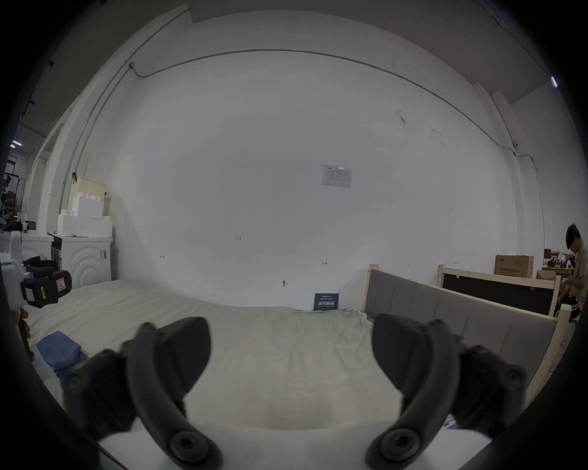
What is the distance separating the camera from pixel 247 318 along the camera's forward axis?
891mm

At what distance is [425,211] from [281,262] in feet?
4.33

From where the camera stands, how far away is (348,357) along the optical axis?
1.832ft

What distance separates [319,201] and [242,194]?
54.8cm

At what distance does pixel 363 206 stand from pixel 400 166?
555mm

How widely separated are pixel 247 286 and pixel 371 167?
1.29 meters

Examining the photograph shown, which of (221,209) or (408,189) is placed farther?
(408,189)

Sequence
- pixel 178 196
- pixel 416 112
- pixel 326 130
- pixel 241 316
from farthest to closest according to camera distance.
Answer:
1. pixel 416 112
2. pixel 326 130
3. pixel 178 196
4. pixel 241 316

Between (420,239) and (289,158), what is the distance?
1257 mm

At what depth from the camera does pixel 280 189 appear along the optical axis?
3.891ft

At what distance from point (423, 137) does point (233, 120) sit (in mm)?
1840

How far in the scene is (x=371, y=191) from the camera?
122.6cm

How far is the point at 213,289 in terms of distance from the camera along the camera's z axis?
1126 millimetres

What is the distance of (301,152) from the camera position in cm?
120.4

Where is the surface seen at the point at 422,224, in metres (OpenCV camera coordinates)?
(1.112, -0.099, 1.246)

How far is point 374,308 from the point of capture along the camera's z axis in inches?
36.94

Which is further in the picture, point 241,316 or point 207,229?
point 207,229

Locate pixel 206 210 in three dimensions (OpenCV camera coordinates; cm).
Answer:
(-63.4, -18.2, 115.0)

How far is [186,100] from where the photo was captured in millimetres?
1165

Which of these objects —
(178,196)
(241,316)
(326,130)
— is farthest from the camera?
(326,130)

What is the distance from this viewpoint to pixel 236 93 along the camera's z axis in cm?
119.2

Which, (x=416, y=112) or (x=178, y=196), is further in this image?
(x=416, y=112)

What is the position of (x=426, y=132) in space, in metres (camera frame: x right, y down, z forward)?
(1.422, -1.108, 1.296)
